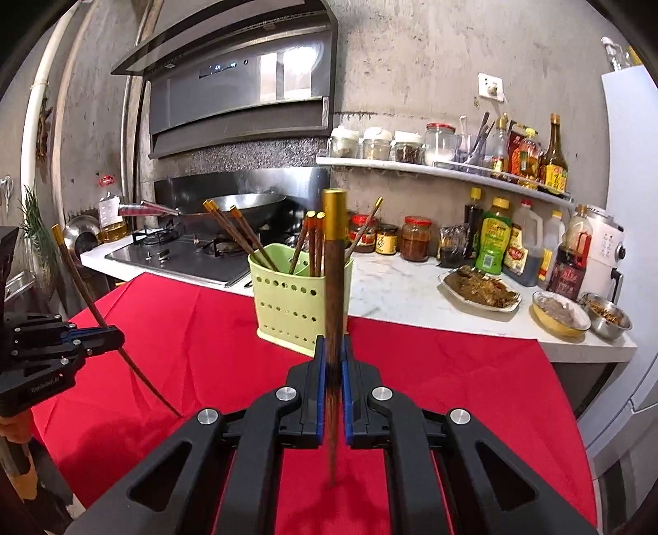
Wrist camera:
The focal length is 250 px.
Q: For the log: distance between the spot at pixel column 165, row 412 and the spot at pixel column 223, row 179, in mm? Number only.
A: 906
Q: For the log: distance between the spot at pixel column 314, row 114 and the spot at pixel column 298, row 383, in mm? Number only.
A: 833
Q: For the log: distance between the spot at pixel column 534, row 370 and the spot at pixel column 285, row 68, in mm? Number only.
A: 1032
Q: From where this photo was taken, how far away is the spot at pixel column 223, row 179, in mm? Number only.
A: 900
